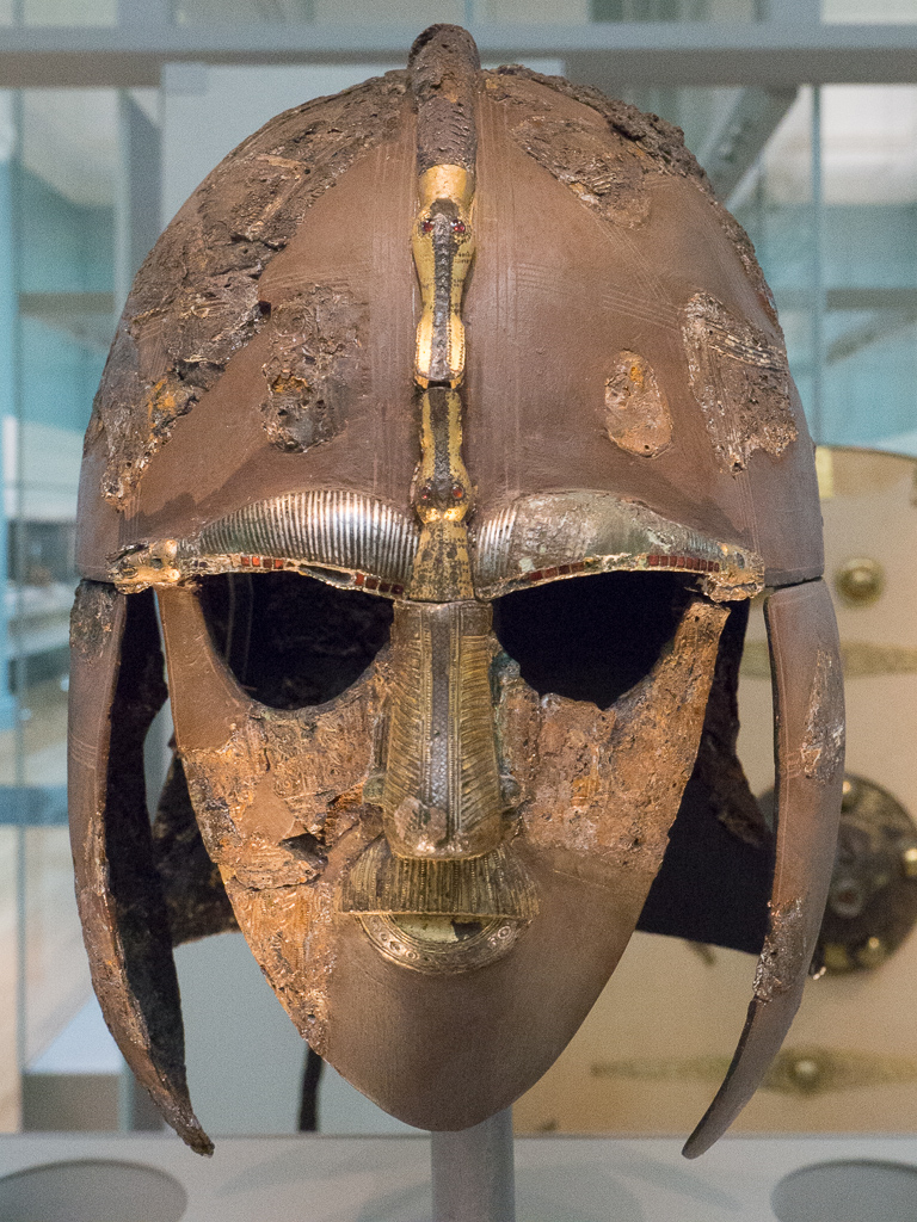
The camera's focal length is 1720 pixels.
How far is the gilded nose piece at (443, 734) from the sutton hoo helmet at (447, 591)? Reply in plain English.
Around 3.9 centimeters, point to point.
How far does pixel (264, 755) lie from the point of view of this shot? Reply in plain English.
50.7 centimeters or so.
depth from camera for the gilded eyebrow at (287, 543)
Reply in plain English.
The gilded eyebrow at (287, 543) sits about 47.6 centimeters away.
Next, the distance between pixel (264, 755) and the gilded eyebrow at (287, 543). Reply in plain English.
I'd say 7.0 centimeters.
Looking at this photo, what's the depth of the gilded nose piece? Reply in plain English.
Maybe 47.1 centimeters.
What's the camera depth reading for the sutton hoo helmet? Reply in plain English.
Close to 47.0 centimeters.
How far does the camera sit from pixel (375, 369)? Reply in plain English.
It's 48.8 centimeters away.
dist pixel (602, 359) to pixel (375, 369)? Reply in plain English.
I'd say 6.6 centimeters.
